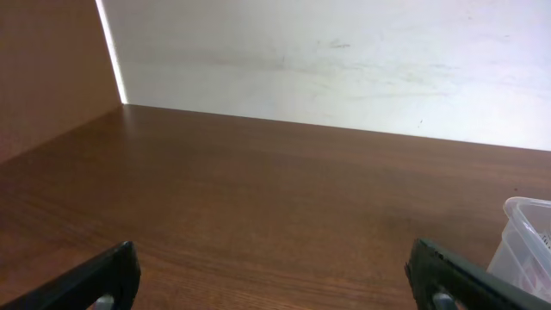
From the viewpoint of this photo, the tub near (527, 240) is 21.8 centimeters away.
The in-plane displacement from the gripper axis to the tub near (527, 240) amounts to 19.8 centimeters to the right and 8.4 centimeters down.
